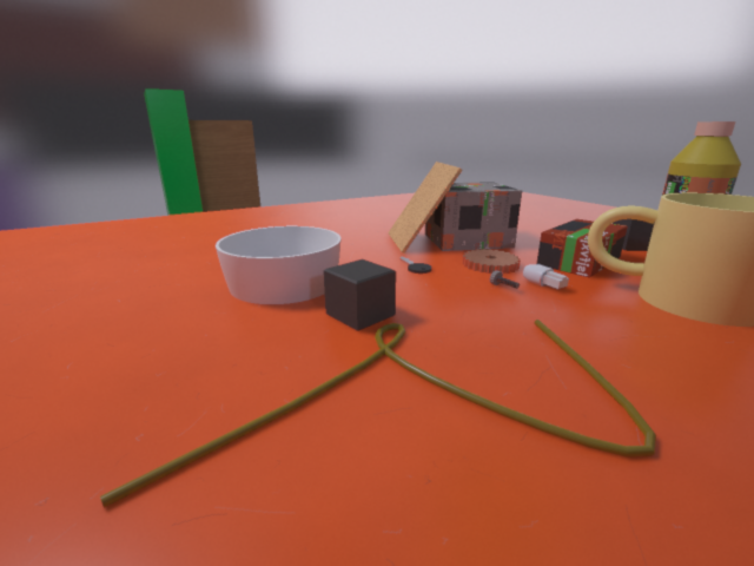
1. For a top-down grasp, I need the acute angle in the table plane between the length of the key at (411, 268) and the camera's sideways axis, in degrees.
about 48 deg
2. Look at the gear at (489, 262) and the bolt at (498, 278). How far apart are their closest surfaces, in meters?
about 0.021 m
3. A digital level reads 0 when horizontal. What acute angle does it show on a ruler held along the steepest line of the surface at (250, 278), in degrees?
about 82 deg
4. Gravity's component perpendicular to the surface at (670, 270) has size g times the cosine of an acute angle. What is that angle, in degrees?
about 89 deg
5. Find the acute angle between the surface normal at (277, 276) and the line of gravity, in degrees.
about 83 deg
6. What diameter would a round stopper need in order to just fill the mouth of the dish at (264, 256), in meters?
about 0.094 m
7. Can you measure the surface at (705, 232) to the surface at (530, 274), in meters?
about 0.114 m
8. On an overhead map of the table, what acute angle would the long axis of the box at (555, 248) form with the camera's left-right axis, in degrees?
about 44 deg
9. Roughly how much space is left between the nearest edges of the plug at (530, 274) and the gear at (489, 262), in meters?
about 0.018 m
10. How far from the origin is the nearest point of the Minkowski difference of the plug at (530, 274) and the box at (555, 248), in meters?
about 0.034 m
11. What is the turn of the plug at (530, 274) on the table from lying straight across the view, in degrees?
about 59 deg
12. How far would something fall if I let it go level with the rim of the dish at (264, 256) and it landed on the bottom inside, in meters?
about 0.031 m
